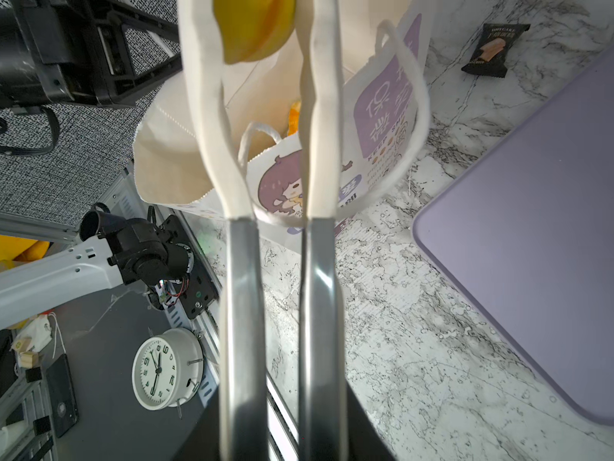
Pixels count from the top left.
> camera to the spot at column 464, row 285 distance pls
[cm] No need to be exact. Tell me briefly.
That's 35 centimetres.
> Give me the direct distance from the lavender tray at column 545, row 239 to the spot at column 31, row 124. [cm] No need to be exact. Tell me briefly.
About 84 centimetres apart.
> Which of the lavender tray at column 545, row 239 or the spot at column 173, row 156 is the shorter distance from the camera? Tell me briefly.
Looks like the spot at column 173, row 156.
